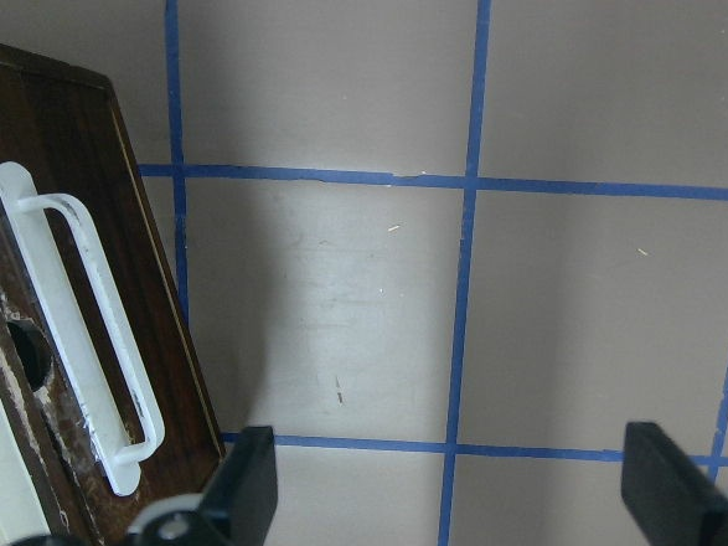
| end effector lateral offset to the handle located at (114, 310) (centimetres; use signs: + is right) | -18 |
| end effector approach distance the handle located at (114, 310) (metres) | 0.17 |
